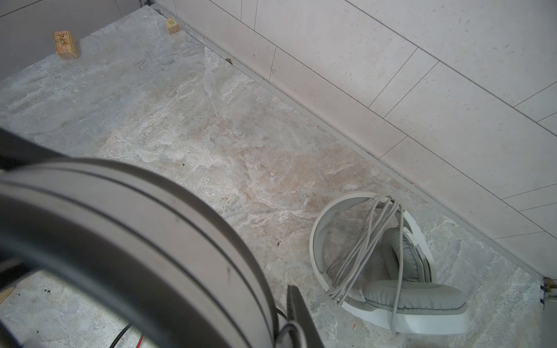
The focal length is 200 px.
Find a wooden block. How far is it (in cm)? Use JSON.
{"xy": [66, 48], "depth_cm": 40.4}
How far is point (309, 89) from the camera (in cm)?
46.4
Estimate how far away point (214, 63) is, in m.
0.478
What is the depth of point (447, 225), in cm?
43.3
